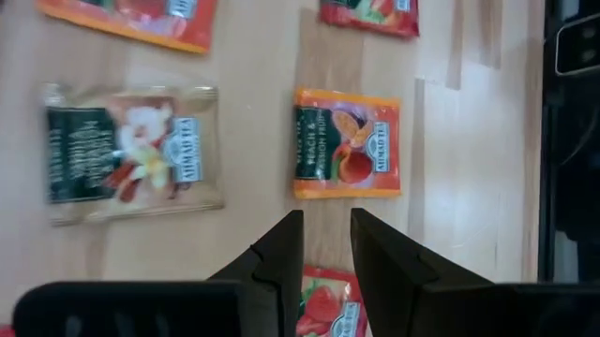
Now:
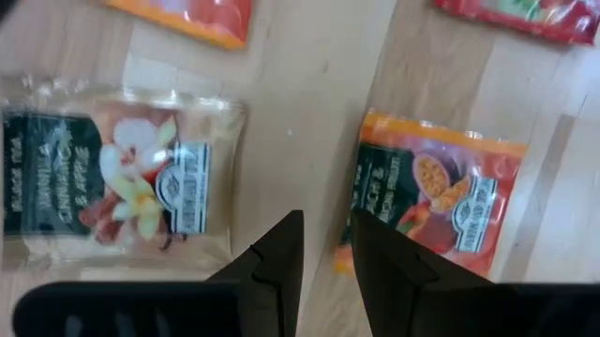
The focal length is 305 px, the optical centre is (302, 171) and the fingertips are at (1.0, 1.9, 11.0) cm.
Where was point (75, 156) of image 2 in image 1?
[99, 137]
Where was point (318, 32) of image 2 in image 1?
[253, 40]
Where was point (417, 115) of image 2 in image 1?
[328, 87]
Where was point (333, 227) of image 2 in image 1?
[289, 166]
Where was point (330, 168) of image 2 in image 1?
[279, 126]
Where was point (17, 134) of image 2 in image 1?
[55, 125]
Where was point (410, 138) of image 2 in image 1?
[327, 101]
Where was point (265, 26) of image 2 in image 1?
[219, 38]
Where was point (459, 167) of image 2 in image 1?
[362, 116]
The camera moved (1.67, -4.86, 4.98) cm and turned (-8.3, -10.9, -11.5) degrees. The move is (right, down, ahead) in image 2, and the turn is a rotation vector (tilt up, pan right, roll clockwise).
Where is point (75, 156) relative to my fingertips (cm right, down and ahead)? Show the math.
Same point in image 1: (99, 137)
Lens distortion: small
Corrected for the turn = (99, 137) rotated by (8.3, 10.9, 11.5) degrees = (183, 65)
Shift in x = 183 − 75 = 108 px
Pixels from centre = 183 − 302 = -119 px
Depth = (focal length × move right − pixels from centre × move ahead) ÷ shift = (305 × 1.67 − (-119) × 4.98) ÷ 108 = (509.35 − (-592.62)) ÷ 108 = 1101.97 ÷ 108 = 10.2 cm
Right of the camera = (x − centre x) × depth ÷ focal length = (75 − 302) × 10.2 ÷ 305 = -7.6 cm
Down from the camera = (y − centre y) × depth ÷ focal length = (156 − 171) × 10.2 ÷ 305 = -0.5 cm
From the fingertips = (right, down, depth) − fingertips = (-7.6, -0.5, 10.2) − (1.0, 1.9, 11.0) = (-8.6, -2.4, -0.8) cm
Would the fingertips close on that exact spot? no
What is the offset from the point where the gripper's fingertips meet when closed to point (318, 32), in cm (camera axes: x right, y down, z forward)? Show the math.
Same point in image 1: (253, 40)
Lens distortion: small
Corrected for the turn = (253, 40) rotated by (8.3, 10.9, 11.5) degrees = (343, -17)
Shift in y = -17 − 32 = -49 px
Pixels from centre = -17 − 171 = -188 px
Depth = (focal length × move down − pixels from centre × move ahead) ÷ shift = (305 × (-4.86) − (-188) × 4.98) ÷ (-49) = (-1482.3 − (-936.24)) ÷ (-49) = -546.06 ÷ (-49) = 11.1 cm
Right of the camera = (x − centre x) × depth ÷ focal length = (318 − 302) × 11.1 ÷ 305 = 0.6 cm
Down from the camera = (y − centre y) × depth ÷ focal length = (32 − 171) × 11.1 ÷ 305 = -5.1 cm
From the fingertips = (right, down, depth) − fingertips = (0.6, -5.1, 11.1) − (1.0, 1.9, 11.0) = (-0.4, -7.0, 0.1) cm
Would the fingertips close on that exact spot? no
